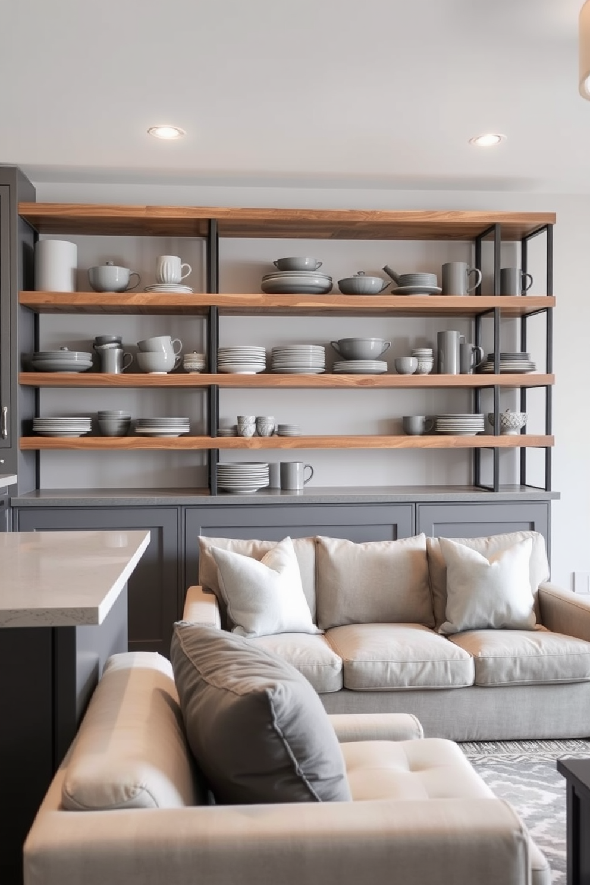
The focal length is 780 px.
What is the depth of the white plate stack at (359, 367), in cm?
379.5
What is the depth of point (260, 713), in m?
1.243
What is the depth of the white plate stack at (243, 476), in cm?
370.3
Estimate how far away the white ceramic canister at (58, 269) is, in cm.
371.1
